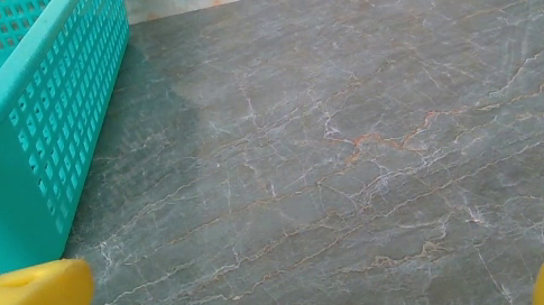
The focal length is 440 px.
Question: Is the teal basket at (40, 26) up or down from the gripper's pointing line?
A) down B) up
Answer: B

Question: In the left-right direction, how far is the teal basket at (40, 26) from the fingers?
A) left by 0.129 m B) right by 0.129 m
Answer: A

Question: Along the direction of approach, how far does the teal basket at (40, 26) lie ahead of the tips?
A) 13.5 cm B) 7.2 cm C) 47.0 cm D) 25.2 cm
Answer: A

